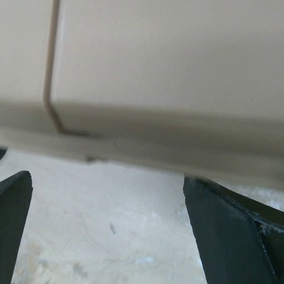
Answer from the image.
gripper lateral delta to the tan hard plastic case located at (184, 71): right: 0.8 in
